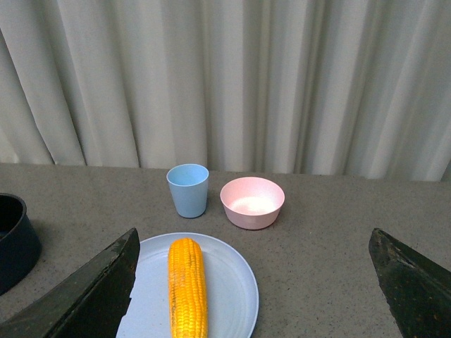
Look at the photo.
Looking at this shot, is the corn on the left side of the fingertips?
Yes.
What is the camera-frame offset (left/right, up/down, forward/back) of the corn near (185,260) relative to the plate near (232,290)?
Left 6.4 cm, up 4.5 cm and back 1.3 cm.
